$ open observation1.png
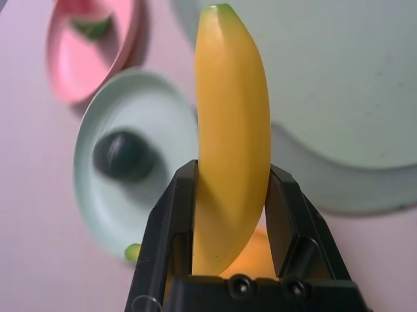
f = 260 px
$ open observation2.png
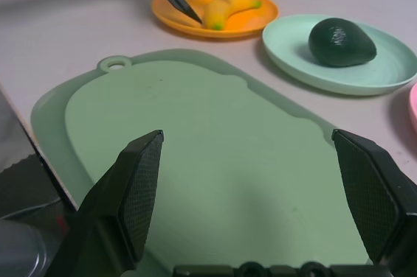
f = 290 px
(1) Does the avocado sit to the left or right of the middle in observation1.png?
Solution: Left
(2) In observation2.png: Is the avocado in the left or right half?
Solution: Right
